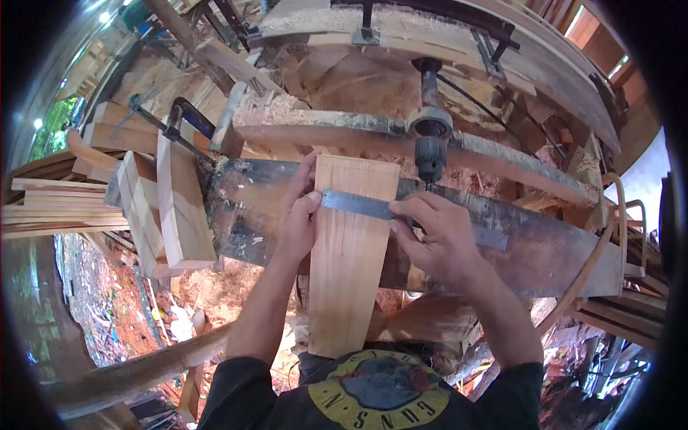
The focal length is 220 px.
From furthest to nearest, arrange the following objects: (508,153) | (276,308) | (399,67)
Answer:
1. (399,67)
2. (508,153)
3. (276,308)

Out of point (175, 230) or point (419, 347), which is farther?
point (419, 347)

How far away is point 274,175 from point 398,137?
0.29 m

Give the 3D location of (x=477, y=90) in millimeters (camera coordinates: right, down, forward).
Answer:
(1034, -1015, 1174)

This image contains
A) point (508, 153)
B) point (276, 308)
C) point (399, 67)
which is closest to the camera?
point (276, 308)

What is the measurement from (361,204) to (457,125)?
3.485ft

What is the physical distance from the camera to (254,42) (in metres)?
0.45

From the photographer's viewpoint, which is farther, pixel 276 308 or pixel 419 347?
pixel 419 347

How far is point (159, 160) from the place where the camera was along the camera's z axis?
364 millimetres

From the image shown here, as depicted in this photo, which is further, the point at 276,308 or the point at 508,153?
the point at 508,153

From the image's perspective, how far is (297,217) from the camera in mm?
293

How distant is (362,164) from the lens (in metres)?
0.29

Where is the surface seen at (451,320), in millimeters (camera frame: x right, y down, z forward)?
(274, 232, 457)

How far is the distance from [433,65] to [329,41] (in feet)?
0.87

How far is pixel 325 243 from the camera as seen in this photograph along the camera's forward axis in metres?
0.33

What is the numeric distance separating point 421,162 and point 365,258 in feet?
0.68

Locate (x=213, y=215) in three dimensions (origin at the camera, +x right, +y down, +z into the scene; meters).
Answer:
(-0.293, -0.025, 0.454)

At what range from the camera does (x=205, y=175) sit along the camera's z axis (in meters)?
0.47

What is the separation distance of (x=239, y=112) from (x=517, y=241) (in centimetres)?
74.0

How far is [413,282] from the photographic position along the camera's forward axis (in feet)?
1.28

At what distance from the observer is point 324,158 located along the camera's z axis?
29.3cm

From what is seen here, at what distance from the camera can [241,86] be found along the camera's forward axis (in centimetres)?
46.8

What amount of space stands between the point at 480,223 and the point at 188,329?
1.71 metres
